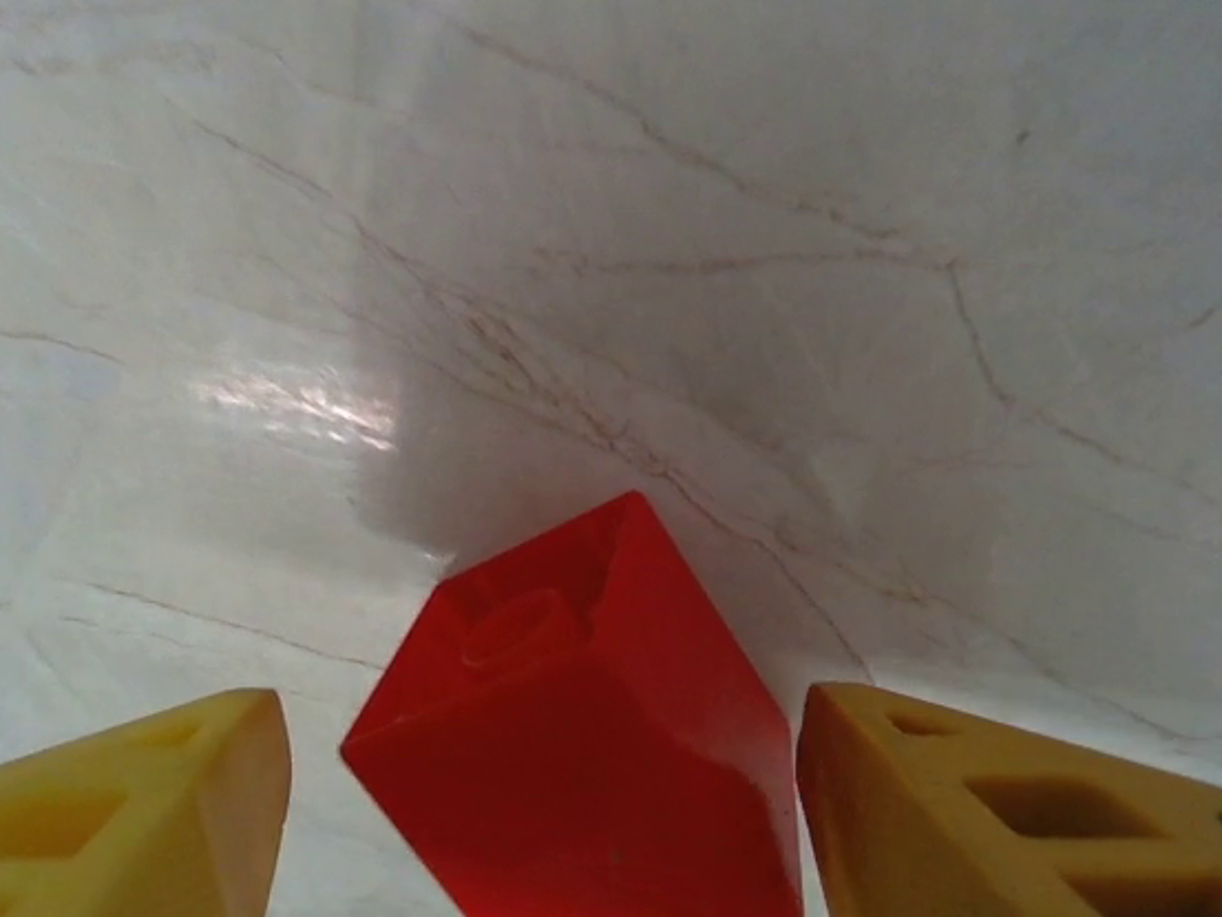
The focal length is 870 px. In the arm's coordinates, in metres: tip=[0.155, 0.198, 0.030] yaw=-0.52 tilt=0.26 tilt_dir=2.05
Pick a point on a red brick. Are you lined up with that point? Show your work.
Red brick: pixel (569, 736)
Where the gripper would land: (540, 734)
Error right in the image ≈ 0.005 m
Error up in the image ≈ 0.010 m
Image right, in the arm's axes = (cos(yaw), sin(yaw)) = (cos(-0.52), sin(-0.52)) = (0.868, -0.497)
Image up, in the arm's axes = (-sin(yaw), cos(yaw)) = (0.497, 0.868)
Move = error right * image right + error up * image up = 0.005 * (0.868, -0.497) + 0.010 * (0.497, 0.868) = (0.009, 0.006) m
Goal = tip + move = (0.155, 0.198) + (0.009, 0.006) = (0.164, 0.204) m
Distance to move = sqrt(0.009^2 + 0.006^2) = 0.011 m
Lined up (within 0.02 m)? 0.011 < 0.02, so yes
